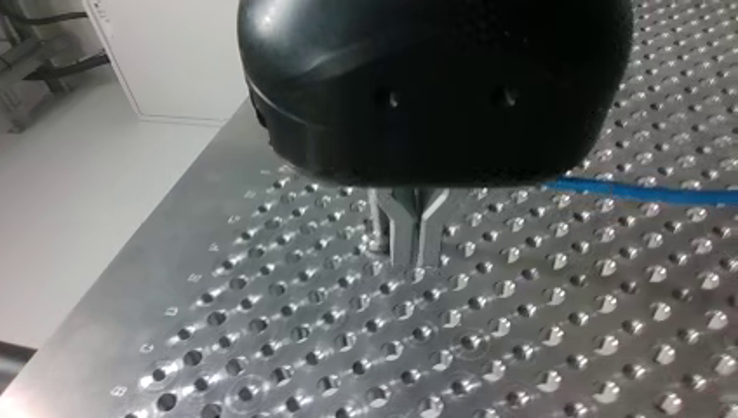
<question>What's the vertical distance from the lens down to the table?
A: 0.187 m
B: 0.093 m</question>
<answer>A</answer>
